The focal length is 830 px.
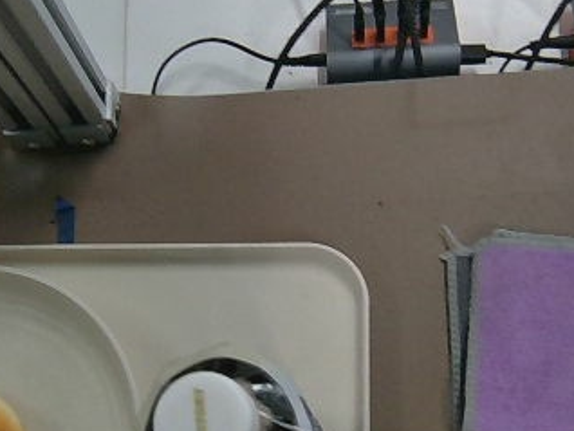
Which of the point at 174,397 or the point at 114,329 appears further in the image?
the point at 114,329

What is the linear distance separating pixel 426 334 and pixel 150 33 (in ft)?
1.12

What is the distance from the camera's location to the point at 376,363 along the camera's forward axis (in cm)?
45.4

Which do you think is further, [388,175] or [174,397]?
[388,175]

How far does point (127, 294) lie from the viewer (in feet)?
1.56

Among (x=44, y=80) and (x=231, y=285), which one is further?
(x=231, y=285)

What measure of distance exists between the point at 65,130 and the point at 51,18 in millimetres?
100

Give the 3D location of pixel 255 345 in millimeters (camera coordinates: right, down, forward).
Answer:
(-18, 72, 460)

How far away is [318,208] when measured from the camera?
1.597 feet

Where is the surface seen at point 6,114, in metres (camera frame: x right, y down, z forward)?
(-0.158, -0.057, 0.470)

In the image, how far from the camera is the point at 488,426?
41.7 cm

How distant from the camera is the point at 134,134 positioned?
510mm

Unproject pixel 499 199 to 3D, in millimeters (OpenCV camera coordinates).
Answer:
(121, -9, 481)

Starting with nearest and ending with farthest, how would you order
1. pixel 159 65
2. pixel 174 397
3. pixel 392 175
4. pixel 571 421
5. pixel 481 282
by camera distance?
pixel 174 397, pixel 571 421, pixel 481 282, pixel 392 175, pixel 159 65

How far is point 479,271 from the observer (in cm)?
45.8

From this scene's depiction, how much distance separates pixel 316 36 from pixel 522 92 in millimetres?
178

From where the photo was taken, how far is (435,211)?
1.579 feet

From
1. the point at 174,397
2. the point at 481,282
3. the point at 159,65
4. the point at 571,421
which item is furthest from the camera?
the point at 159,65

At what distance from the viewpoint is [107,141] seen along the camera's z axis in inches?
19.73

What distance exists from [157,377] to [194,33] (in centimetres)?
30.3

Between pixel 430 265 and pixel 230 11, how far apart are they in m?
0.29

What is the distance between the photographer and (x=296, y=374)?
452mm

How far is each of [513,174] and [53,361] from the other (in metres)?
0.28
